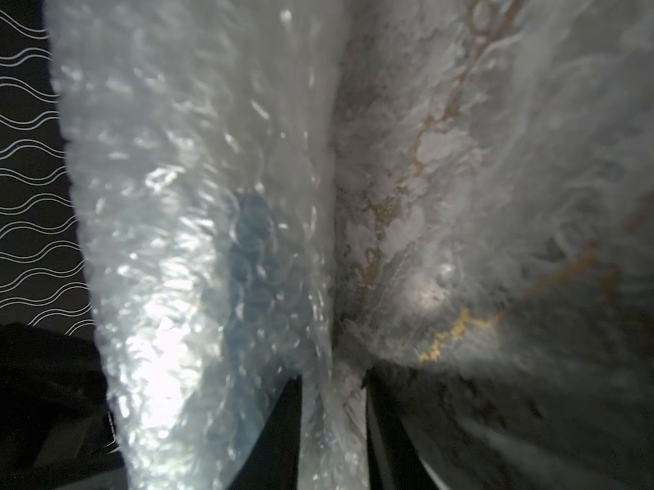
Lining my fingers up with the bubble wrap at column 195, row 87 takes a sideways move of 1.3 inches left.
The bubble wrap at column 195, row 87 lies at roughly 2.3 inches from the camera.
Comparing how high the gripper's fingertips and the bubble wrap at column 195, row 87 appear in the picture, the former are lower.
